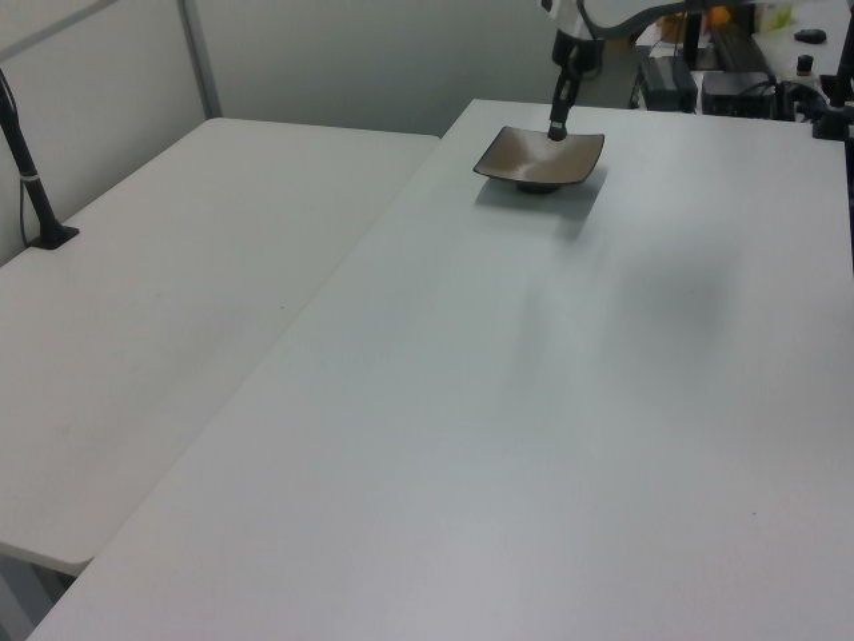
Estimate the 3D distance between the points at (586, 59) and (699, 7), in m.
0.253
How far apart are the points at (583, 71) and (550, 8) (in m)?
0.107
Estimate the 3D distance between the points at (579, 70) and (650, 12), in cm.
21.9
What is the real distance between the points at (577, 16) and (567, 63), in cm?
7.6
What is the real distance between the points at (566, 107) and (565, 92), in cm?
2.2
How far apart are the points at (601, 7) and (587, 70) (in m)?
0.196
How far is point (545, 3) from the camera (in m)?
1.249
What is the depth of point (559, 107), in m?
1.270
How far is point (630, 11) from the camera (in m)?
1.036
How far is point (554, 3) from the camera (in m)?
1.223
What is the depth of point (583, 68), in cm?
124.0
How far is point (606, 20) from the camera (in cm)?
105.7
